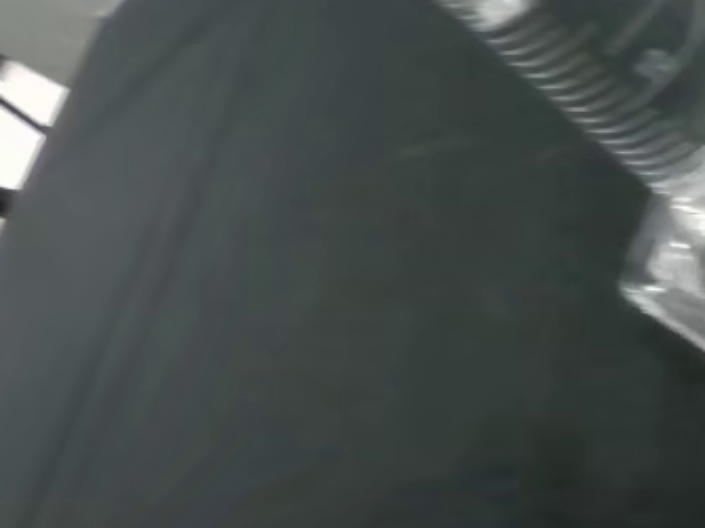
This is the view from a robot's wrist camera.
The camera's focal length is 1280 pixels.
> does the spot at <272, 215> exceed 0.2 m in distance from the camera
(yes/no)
Yes
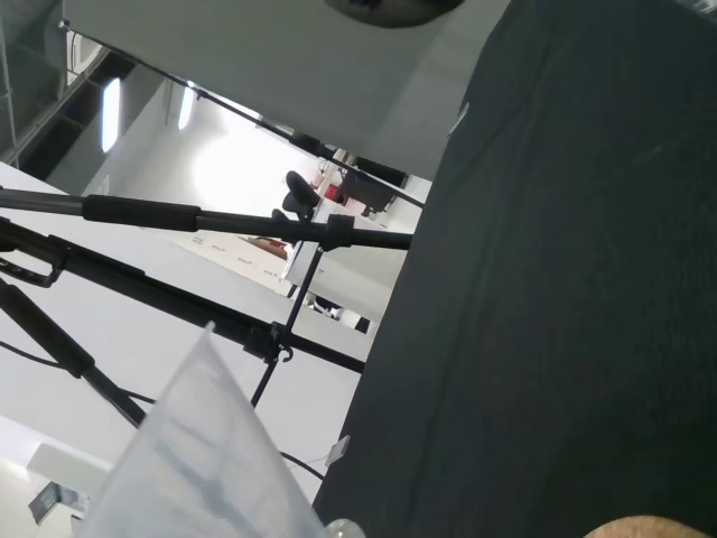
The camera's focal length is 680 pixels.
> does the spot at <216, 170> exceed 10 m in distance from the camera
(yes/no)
No
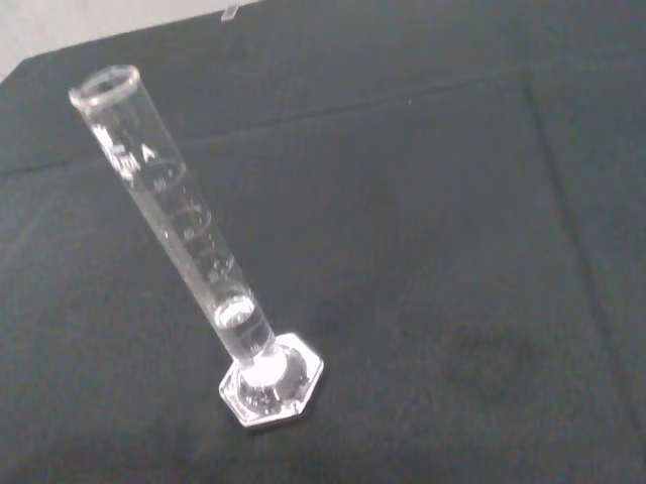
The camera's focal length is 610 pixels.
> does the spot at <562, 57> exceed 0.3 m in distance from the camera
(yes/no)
Yes
